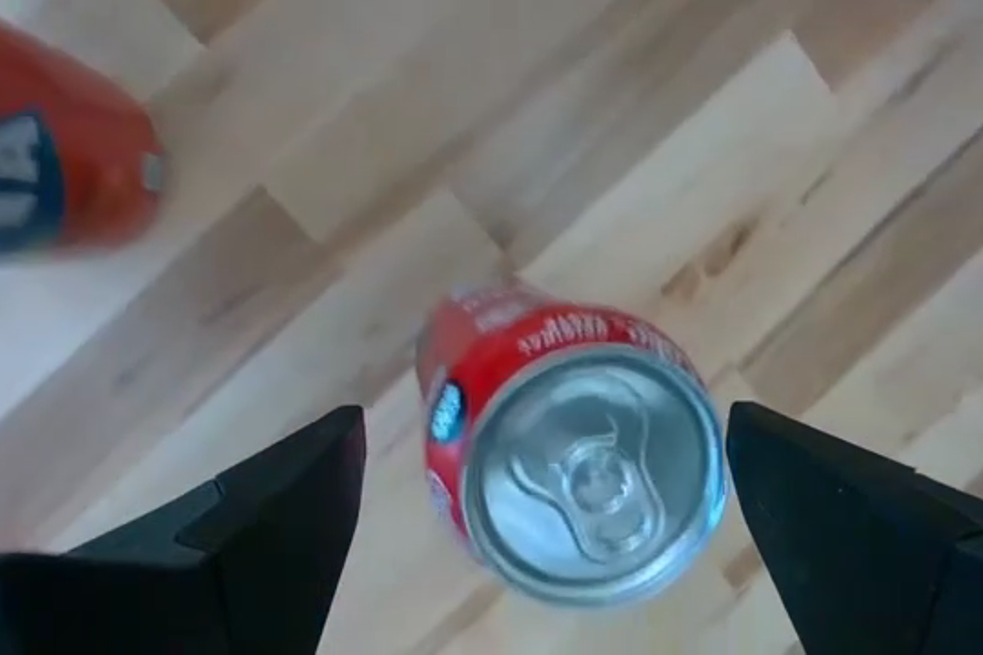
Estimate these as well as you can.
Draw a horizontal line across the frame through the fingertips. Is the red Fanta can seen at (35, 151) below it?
No.

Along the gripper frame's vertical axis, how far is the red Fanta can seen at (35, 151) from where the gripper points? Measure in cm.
Move the gripper 4.8 centimeters up.

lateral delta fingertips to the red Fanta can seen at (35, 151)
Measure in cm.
11.7 centimeters left, more or less.

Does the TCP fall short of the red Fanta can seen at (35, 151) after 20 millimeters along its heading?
Yes

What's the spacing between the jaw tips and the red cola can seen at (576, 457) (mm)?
10 millimeters, roughly.

